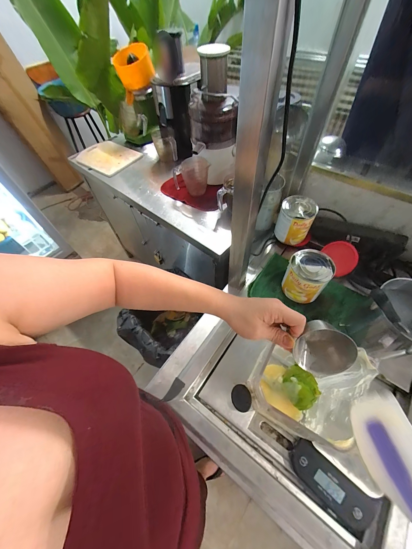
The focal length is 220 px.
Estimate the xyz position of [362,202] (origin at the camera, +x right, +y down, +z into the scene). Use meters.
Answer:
(0.431, -0.199, 0.596)

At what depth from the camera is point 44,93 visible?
1513 millimetres

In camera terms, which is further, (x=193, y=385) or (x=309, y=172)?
(x=309, y=172)

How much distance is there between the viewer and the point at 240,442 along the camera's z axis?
1.469 ft

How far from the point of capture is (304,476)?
41.1 centimetres

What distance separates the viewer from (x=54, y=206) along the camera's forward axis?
7.584 ft

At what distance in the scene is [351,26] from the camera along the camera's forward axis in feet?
1.185

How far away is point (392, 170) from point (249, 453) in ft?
2.938

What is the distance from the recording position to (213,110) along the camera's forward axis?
2.218 ft

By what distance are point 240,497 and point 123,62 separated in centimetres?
201.6

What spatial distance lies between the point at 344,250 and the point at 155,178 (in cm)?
79.4

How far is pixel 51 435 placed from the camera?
167mm

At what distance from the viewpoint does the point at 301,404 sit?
0.414 meters

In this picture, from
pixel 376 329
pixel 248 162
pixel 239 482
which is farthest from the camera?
pixel 376 329

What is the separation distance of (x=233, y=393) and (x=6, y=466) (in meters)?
0.246

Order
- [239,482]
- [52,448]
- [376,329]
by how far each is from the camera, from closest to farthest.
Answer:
1. [52,448]
2. [239,482]
3. [376,329]

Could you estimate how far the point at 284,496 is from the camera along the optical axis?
386mm

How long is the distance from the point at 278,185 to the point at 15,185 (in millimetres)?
1094

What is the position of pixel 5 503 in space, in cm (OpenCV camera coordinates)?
(-12.3, 14.0, 13.2)

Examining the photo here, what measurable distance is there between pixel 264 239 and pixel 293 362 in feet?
1.225

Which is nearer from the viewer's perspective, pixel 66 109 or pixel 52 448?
pixel 52 448

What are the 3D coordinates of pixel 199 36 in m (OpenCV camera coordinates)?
(-0.054, -1.966, 1.783)

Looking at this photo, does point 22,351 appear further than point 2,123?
No
